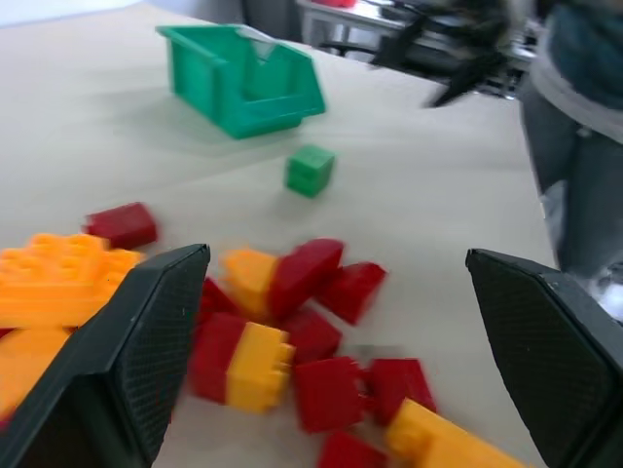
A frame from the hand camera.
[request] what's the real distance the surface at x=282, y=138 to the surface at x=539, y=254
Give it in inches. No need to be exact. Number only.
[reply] 11
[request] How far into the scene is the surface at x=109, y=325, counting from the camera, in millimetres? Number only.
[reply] 62
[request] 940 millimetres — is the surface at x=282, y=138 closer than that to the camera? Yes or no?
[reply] yes
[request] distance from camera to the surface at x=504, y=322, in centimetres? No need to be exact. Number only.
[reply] 8
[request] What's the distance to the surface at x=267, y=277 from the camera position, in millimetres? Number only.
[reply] 211
